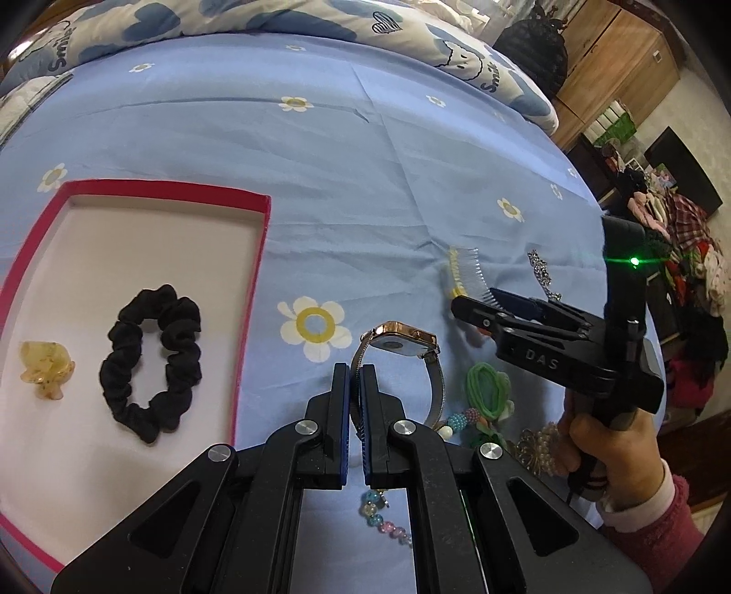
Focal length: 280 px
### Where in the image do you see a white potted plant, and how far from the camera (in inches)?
I can't answer that: there isn't a white potted plant in the photo.

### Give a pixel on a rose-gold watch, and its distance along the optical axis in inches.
(x=402, y=341), 5.3in

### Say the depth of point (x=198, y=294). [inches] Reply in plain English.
Close to 6.5in.

